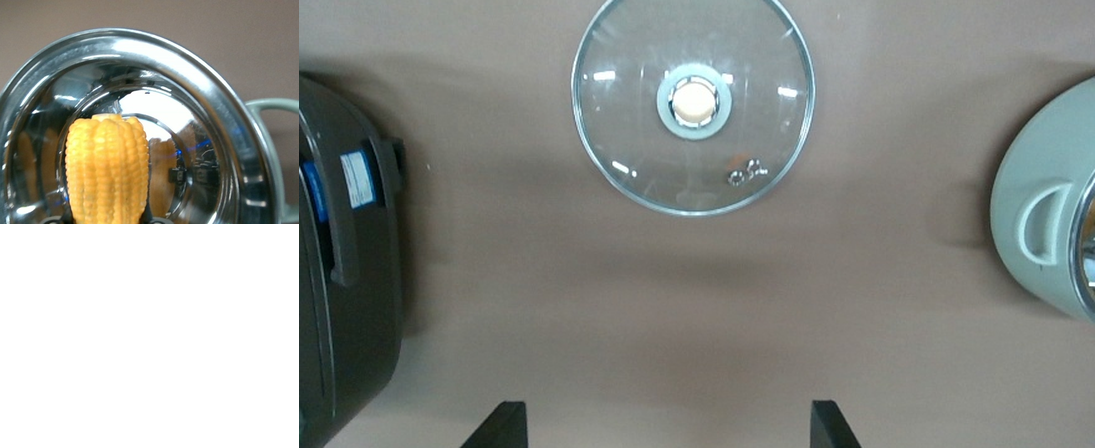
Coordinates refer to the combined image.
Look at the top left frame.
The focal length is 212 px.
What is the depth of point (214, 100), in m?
0.124
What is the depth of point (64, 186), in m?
0.206
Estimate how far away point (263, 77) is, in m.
0.226
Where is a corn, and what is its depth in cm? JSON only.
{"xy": [108, 180], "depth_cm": 11.6}
